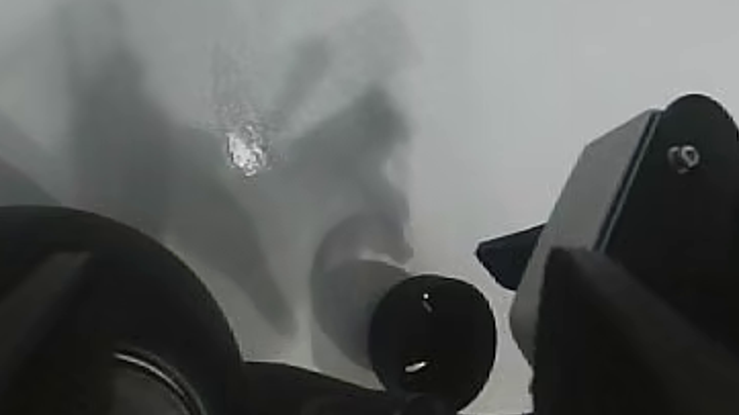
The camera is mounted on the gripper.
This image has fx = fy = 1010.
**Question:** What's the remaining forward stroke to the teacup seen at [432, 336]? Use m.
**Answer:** 0.219

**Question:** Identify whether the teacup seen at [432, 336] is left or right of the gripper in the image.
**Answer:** right

